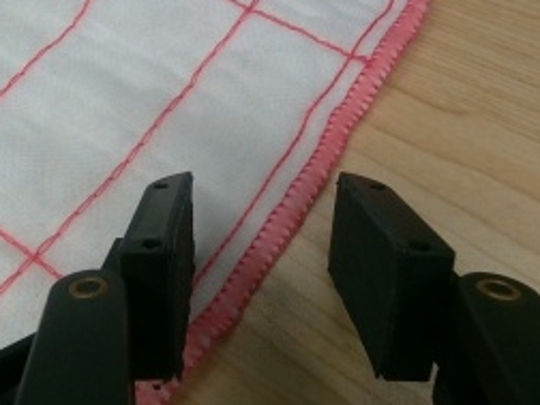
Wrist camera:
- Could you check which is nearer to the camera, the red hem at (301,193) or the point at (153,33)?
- The red hem at (301,193).
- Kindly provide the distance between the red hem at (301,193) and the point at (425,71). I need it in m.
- approx 0.056 meters
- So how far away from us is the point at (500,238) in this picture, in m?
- That's 0.118 meters.
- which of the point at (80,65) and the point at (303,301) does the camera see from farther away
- The point at (80,65).
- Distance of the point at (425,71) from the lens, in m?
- Close to 0.141 meters.
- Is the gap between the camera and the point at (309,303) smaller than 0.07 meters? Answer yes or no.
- No
